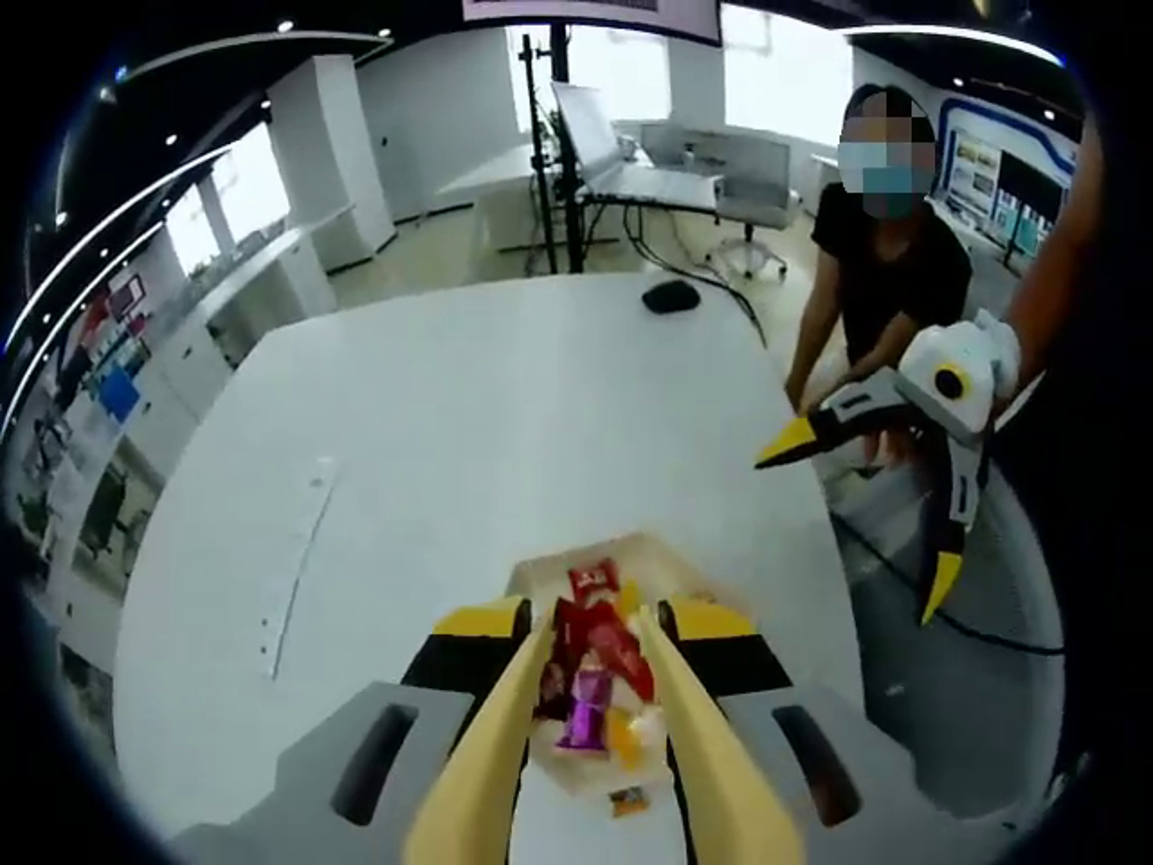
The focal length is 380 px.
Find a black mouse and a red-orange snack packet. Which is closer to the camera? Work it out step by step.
Black mouse: pixel (674, 296), depth ≈ 57.4 cm
Red-orange snack packet: pixel (595, 584), depth ≈ 28.9 cm
Depths: 28.9 < 57.4
Closer to the camera: red-orange snack packet
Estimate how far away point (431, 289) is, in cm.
237.7
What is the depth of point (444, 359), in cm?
54.3
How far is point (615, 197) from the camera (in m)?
0.617
